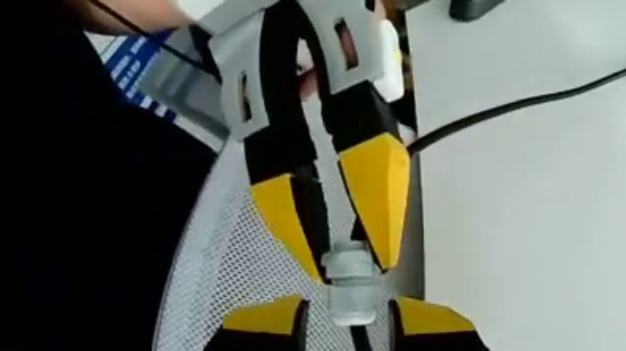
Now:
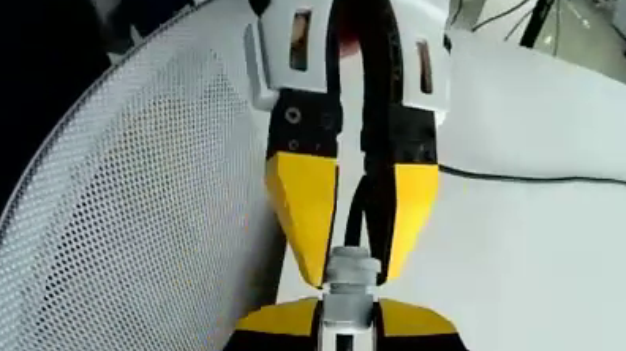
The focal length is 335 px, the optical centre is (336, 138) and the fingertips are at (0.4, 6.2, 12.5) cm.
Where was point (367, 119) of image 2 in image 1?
[325, 119]
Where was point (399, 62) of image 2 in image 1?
[323, 56]
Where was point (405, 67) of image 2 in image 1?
[327, 57]
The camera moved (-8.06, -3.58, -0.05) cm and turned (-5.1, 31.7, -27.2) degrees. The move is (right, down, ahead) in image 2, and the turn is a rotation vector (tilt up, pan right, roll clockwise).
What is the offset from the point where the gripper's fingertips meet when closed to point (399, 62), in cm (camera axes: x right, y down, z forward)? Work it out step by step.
In image 1: (323, 56)
Lens distortion: small
Without the rotation = (323, 56) rotated by (5.1, -31.7, 27.2) degrees = (176, -37)
Parallax in x = 176 − 399 = -223 px
Pixels from centre = 176 − 336 = -160 px
Depth = (focal length × move right − pixels from centre × move ahead) / parallax = (335 × (-8.06) − (-160) × (-0.05)) / (-223) = (-2700.1 − 8) / (-223) = -2708.1 / (-223) = 12.1 cm
Right of the camera = (x − centre x) × depth / focal length = (399 − 336) × 12.1 / 335 = 2.3 cm
Down from the camera = (y − centre y) × depth / focal length = (62 − 138) × 12.1 / 335 = -2.7 cm
From the fingertips = (right, down, depth) − fingertips = (2.3, -2.7, 12.1) − (0.4, 6.2, 12.5) = (1.9, -8.9, -0.4) cm
Between the fingers? no
